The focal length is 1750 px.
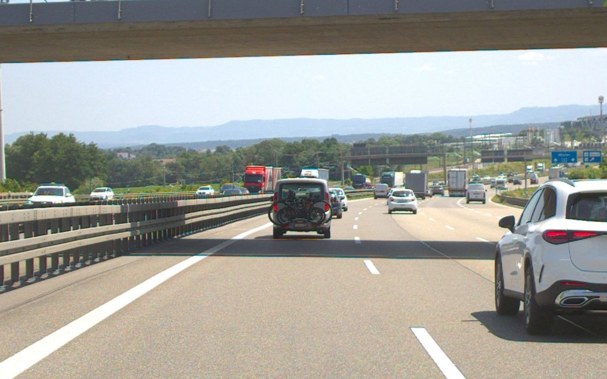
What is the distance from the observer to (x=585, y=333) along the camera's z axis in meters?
16.6

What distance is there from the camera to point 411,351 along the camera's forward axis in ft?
53.4

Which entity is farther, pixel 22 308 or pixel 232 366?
pixel 22 308

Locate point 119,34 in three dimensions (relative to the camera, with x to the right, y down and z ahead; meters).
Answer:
(-4.60, -3.86, 43.93)

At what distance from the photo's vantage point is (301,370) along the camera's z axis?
14.5 metres

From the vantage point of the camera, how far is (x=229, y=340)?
1718 centimetres

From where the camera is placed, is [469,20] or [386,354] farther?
[469,20]

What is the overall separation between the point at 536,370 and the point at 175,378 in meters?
3.16

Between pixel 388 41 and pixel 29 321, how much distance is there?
100 ft

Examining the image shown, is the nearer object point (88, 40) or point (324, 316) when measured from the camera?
point (324, 316)

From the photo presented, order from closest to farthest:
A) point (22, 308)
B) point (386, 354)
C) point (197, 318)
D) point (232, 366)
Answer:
point (232, 366)
point (386, 354)
point (197, 318)
point (22, 308)

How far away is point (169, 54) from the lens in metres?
52.4

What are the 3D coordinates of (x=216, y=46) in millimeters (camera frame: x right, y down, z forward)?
(-2499, -4092, 50650)

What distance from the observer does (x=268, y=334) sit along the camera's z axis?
58.8 ft

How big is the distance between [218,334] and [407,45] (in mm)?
33230

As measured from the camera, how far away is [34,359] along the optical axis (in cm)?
1505

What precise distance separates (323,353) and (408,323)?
3680 mm

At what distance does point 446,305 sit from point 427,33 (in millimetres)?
24046

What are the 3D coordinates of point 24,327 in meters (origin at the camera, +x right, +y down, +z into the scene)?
(-2.92, 1.43, 18.35)

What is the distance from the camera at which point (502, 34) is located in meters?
46.8

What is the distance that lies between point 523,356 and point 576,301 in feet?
2.46

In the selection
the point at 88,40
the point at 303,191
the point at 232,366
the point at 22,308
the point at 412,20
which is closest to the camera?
the point at 232,366

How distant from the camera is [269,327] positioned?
1861 centimetres
